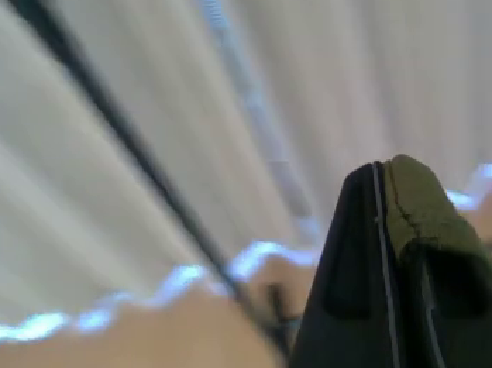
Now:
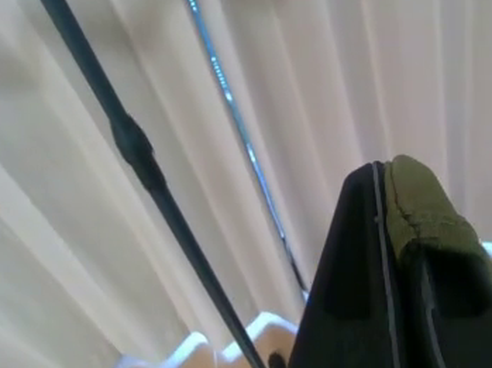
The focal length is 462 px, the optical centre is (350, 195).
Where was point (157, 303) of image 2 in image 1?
[140, 230]
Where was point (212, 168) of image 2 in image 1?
[181, 65]
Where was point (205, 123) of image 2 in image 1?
[163, 1]
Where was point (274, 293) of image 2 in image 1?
[268, 221]
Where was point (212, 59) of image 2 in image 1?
out of view
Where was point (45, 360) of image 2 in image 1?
[28, 289]
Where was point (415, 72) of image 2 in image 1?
out of view
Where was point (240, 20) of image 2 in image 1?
out of view
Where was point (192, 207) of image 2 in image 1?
[164, 116]
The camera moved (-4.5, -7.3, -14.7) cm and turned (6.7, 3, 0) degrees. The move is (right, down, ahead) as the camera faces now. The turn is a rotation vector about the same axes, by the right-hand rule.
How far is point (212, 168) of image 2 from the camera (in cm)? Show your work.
In image 1: (181, 65)
Lens distortion: small
Corrected for the turn = (181, 65) rotated by (-6.7, -3, 0) degrees = (158, 120)
Disparity in x = 158 - 212 = -54 px
Pixels from centre = 158 - 350 = -192 px
Depth = (focal length * move right - pixels from centre * move ahead) / disparity = (462 * (-4.5) - (-192) * (-14.7)) / (-54) = (-2079 - 2822.4) / (-54) = -4901.4 / (-54) = 90.8 cm
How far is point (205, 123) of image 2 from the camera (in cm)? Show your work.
In image 1: (163, 1)
Lens distortion: small
Corrected for the turn = (163, 1) rotated by (-6.7, -3, 0) degrees = (143, 58)
Disparity in y = 58 - 123 = -65 px
Pixels from centre = 58 - 195 = -137 px
Depth = (focal length * move down - pixels from centre * move ahead) / disparity = (462 * (-7.3) - (-137) * (-14.7)) / (-65) = (-3372.6 - 2013.9) / (-65) = -5386.5 / (-65) = 82.9 cm
